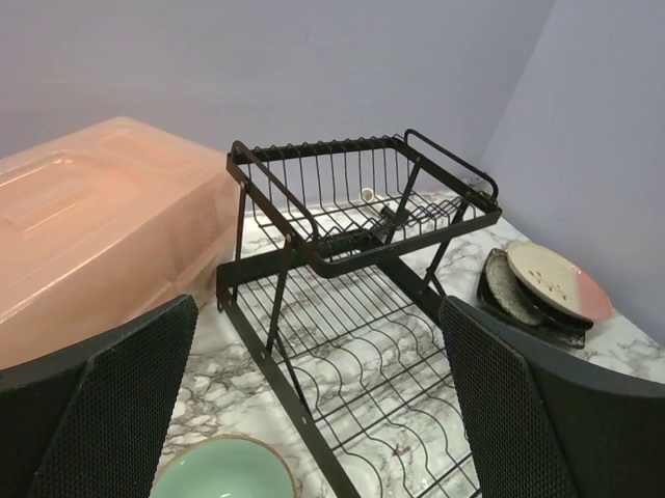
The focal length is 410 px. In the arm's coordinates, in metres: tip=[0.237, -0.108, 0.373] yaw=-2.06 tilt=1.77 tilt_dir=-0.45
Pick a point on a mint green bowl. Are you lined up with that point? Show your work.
Mint green bowl: pixel (224, 466)
Going straight down, the gripper lands: below the picture
Gap right in the picture: about -0.042 m
Gap up in the picture: about 0.054 m
Picture right, in the arm's axes = (cos(yaw), sin(yaw)) = (cos(-2.06), sin(-2.06)) = (-0.470, -0.883)
Picture up, in the arm's axes = (-sin(yaw), cos(yaw)) = (0.883, -0.470)
Move = gap right * picture right + gap up * picture up = -0.042 * (-0.470, -0.883) + 0.054 * (0.883, -0.470) = (0.067, 0.012) m
New position = tip + move = (0.237, -0.108) + (0.067, 0.012) = (0.304, -0.096) m
Distance to move = sqrt(0.067^2 + 0.012^2) = 0.068 m
Lined up (within 0.02 m)? 0.068 >= 0.02, so no
